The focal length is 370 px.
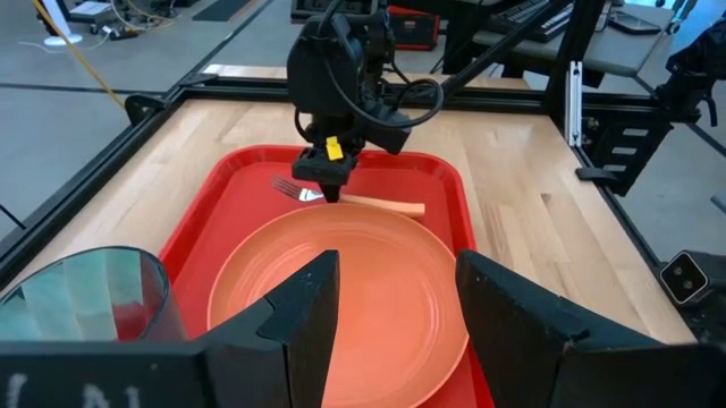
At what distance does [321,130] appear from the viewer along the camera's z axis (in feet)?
1.296

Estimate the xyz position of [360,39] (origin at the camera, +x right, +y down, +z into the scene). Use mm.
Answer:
(-6, -167, 363)

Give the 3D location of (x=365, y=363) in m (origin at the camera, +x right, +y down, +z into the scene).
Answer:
(0.000, 0.136, 0.319)

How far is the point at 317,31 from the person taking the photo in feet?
1.066

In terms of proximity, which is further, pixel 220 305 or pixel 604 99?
pixel 604 99

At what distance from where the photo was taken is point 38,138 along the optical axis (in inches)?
88.14

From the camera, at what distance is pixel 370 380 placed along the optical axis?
303 millimetres

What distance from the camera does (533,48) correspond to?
879mm

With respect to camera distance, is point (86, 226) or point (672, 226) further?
point (672, 226)

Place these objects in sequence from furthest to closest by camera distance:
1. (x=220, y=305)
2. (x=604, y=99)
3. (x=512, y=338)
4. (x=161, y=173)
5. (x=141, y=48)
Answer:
(x=141, y=48), (x=604, y=99), (x=161, y=173), (x=220, y=305), (x=512, y=338)

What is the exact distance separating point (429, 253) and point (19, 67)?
13.293 feet

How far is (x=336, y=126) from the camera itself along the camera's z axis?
0.393m

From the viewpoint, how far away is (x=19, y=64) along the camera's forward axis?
3.011 meters

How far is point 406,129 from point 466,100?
406mm

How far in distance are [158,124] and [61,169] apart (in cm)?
190.9

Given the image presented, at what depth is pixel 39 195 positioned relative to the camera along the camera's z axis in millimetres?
1854
